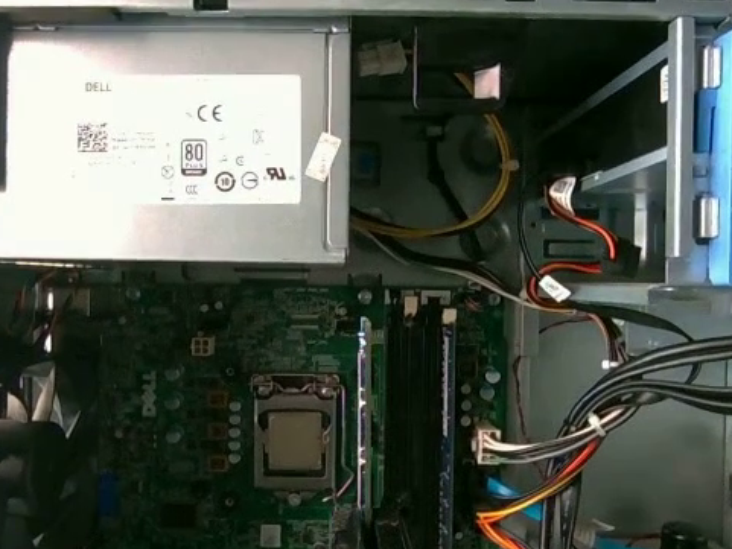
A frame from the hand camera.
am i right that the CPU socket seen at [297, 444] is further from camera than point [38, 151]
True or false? true
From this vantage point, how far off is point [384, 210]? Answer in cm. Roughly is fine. Roughly 35 centimetres.
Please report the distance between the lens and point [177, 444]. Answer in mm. Depth: 335 millimetres.
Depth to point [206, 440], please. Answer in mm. About 336 millimetres.
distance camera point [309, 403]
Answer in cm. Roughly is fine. Estimated at 34 centimetres.
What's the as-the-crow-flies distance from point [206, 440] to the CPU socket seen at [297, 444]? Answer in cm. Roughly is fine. 5 centimetres
